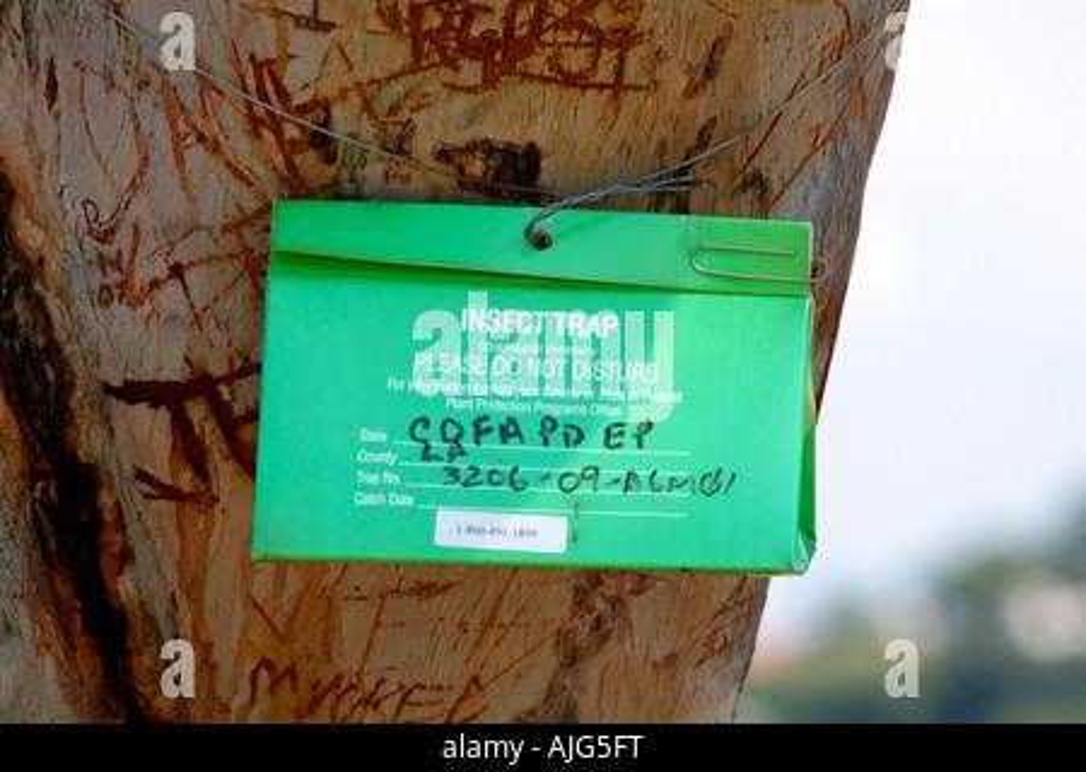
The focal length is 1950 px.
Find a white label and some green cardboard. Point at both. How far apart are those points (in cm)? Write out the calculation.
White label: at (500, 531), depth ≈ 66.1 cm
Green cardboard: at (536, 389), depth ≈ 66.3 cm
Gap in the image plane ≈ 5.0 cm
Depth gap = 66.3 − 66.1 = 0.2 cm
Straight-line distance = √(gap in the image plane² + depth gap²) = √(5.0² + 0.2²) = 5.0 cm
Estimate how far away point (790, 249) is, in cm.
67.4
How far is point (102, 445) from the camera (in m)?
0.694
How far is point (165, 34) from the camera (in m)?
0.660
